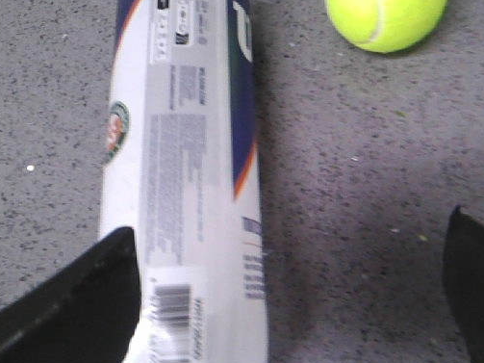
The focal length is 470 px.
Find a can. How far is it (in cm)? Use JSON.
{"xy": [182, 165], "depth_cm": 20.6}
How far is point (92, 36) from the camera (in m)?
0.33
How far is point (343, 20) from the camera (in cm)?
26.3
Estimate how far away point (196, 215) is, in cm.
19.9
